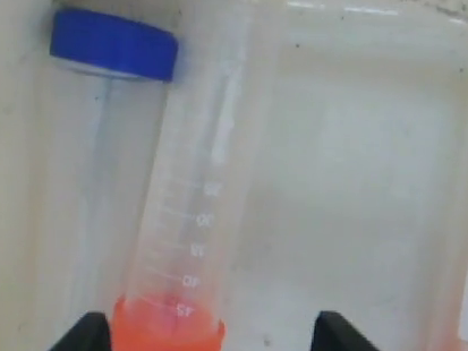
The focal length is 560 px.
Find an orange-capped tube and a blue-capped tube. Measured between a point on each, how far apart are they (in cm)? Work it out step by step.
Orange-capped tube: at (169, 348), depth ≈ 15.8 cm
Blue-capped tube: at (115, 45), depth ≈ 14.0 cm
Gap in the image plane ≈ 8.1 cm
Depth gap = 15.8 − 14.0 = 1.8 cm
Straight-line distance = √(gap in the image plane² + depth gap²) = √(8.1² + 1.8²) = 8.3 cm
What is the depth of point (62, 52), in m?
0.145
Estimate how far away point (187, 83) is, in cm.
16.5
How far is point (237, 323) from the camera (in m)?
0.181
